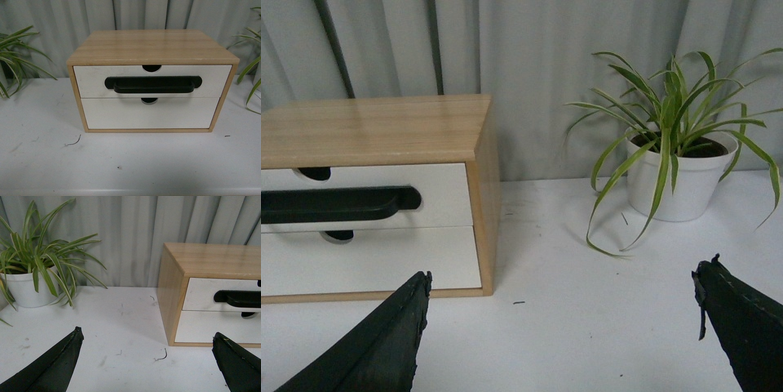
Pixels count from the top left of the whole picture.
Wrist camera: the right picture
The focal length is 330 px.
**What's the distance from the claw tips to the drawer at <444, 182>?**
260 mm in a straight line.

